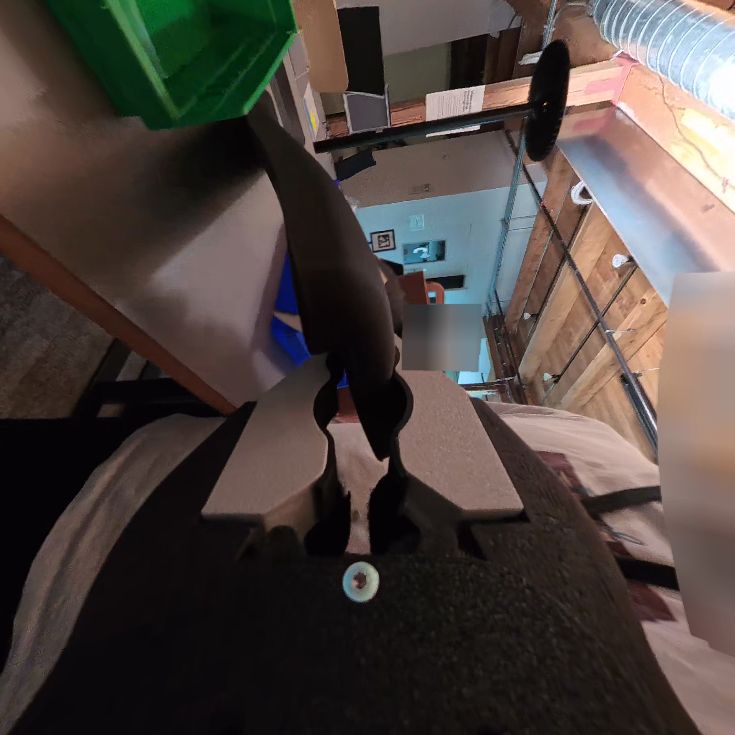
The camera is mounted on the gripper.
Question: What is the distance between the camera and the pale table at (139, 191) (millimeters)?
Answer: 262 mm.

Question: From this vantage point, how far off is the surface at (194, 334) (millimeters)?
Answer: 317 mm.

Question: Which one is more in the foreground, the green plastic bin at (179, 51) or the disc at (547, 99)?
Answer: The green plastic bin.

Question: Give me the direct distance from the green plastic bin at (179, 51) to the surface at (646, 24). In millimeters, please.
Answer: 2762 mm.

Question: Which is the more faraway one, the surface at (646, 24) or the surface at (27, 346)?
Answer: The surface at (646, 24).

